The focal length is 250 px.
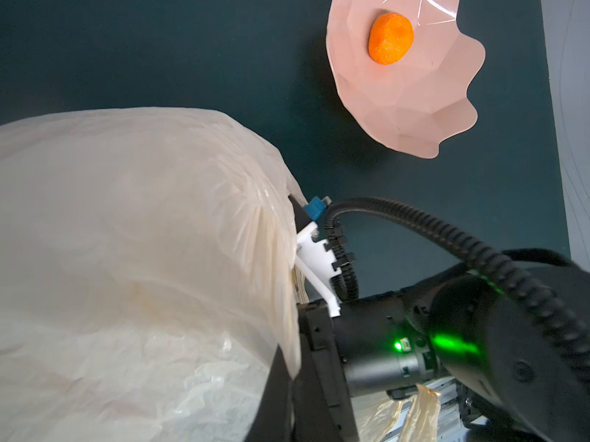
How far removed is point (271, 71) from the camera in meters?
0.308

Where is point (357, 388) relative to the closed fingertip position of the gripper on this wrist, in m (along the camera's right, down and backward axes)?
(0.039, 0.043, -0.052)

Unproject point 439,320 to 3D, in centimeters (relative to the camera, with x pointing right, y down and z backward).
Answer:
(7.4, 4.8, -13.0)

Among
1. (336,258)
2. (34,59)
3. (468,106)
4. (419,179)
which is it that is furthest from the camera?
(419,179)

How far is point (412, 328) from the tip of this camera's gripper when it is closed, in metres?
0.087

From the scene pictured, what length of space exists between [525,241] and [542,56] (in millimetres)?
344

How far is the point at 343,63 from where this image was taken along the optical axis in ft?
1.039

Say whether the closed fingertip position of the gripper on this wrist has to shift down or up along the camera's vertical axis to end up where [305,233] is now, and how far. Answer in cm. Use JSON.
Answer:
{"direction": "up", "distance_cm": 4.0}

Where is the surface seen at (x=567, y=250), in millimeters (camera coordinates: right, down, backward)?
(548, 56, -511)

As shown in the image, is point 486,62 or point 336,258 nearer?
point 336,258

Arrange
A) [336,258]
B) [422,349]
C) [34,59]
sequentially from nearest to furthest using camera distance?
[422,349] < [336,258] < [34,59]

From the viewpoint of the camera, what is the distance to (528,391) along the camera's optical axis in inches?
3.50

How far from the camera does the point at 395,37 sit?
31.6 cm

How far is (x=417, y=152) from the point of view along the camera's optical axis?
0.308 m

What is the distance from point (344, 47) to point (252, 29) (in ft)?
0.391

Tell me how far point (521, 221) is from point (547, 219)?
76 millimetres

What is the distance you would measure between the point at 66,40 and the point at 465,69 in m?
0.486

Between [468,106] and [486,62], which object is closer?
[468,106]

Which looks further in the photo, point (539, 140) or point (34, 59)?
point (539, 140)

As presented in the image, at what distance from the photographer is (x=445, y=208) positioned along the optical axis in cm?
40.7

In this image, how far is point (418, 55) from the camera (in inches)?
14.18

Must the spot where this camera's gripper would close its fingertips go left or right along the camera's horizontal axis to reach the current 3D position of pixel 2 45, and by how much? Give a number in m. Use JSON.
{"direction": "left", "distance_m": 0.273}

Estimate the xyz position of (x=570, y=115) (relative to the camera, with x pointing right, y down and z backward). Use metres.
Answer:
(0.550, -0.198, -0.499)

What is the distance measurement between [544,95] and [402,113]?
1.221ft

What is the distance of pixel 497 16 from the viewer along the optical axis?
44.3 cm

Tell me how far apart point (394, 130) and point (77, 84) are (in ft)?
1.212

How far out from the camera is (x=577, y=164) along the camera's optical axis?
49.6cm
